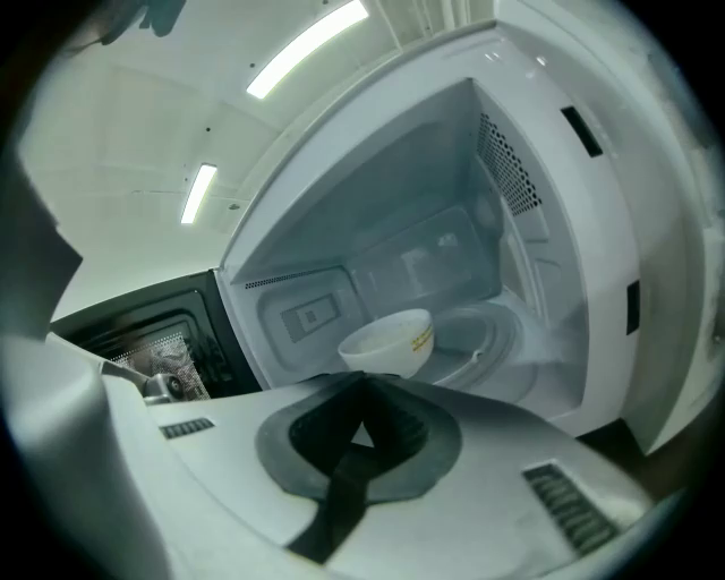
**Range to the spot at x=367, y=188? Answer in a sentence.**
From where the picture was taken, the spot at x=367, y=188 is about 12.1 centimetres away.

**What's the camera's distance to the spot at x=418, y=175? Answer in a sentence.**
From where the picture was taken, the spot at x=418, y=175 is about 12.5 centimetres away.

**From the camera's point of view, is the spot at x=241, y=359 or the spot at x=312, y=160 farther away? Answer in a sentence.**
Comparing the spot at x=241, y=359 and the spot at x=312, y=160, the more distant object is the spot at x=241, y=359.

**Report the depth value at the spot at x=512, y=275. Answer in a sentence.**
Relative to the camera, the spot at x=512, y=275 sits at a depth of 13.0 centimetres.

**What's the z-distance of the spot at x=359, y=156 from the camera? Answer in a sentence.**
Seen from the camera, the spot at x=359, y=156 lies at a depth of 8.2 centimetres.

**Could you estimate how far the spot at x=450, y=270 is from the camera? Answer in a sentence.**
In this image, the depth of the spot at x=450, y=270 is roughly 30.9 centimetres.

